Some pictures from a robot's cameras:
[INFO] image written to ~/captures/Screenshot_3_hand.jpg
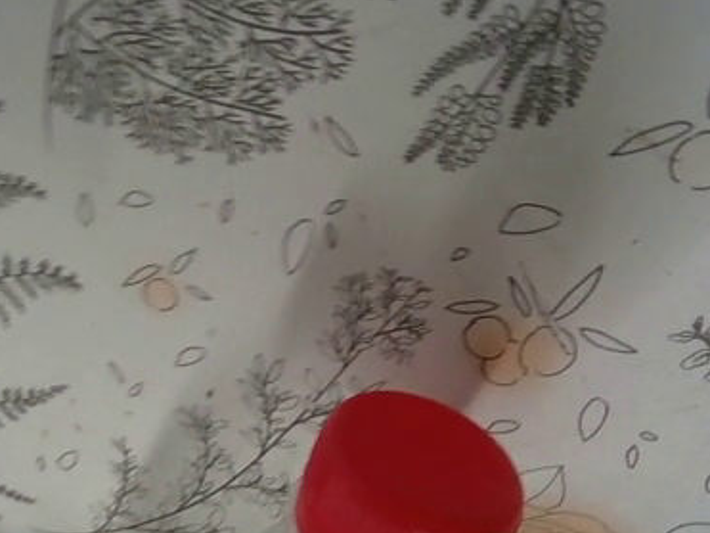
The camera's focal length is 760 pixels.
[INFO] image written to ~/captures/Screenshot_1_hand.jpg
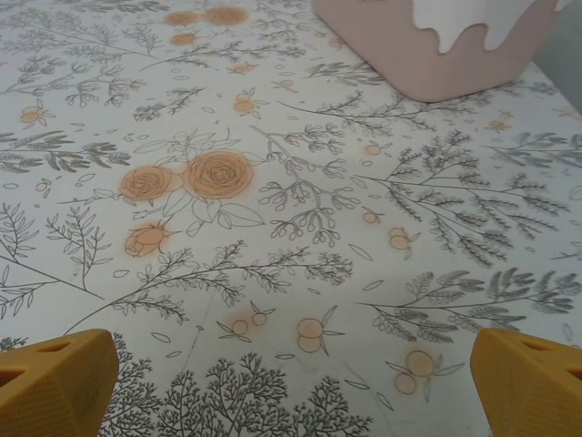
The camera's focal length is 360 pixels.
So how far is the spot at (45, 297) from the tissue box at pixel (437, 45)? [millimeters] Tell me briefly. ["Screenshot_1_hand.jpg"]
252mm

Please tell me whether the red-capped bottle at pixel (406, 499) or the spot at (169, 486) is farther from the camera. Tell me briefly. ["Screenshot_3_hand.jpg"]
The spot at (169, 486) is the farther one.

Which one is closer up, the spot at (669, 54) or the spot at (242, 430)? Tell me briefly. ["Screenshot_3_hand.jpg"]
The spot at (669, 54) is nearer the lens.

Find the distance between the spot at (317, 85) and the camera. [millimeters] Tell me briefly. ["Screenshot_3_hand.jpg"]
119mm from the camera.

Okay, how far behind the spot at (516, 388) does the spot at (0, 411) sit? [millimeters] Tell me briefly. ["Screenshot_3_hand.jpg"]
The spot at (0, 411) is 41mm farther back.

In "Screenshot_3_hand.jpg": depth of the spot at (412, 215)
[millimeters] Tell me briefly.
The camera is 123mm from the spot at (412, 215).

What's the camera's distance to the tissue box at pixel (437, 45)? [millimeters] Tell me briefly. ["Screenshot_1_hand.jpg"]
218mm from the camera.

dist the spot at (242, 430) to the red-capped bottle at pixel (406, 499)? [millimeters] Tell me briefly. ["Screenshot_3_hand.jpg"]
Looks like 58mm.

